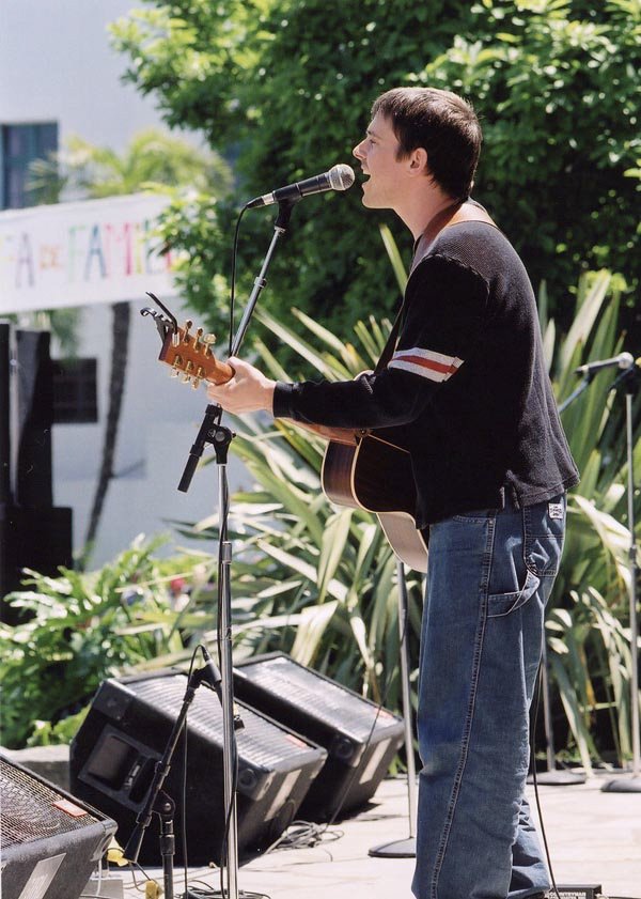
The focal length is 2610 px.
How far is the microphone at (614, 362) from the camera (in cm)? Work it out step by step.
Edge pixels: (577, 369), (634, 362)
Physical span across the view ≈ 20.7 cm
Span in the image = √((634 - 577)² + (369 - 362)²) = 57 px
Distance from the camera = focal length × physical span / span in the image = 2610 × 20.7 / 57 = 947.8 cm
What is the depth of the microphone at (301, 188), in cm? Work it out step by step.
Edge pixels: (247, 209), (351, 167)
Physical span across the view ≈ 22.9 cm
Span in the image = √((351 - 247)² + (209 - 167)²) = 112 px
Distance from the camera = focal length × physical span / span in the image = 2610 × 22.9 / 112 = 533.7 cm
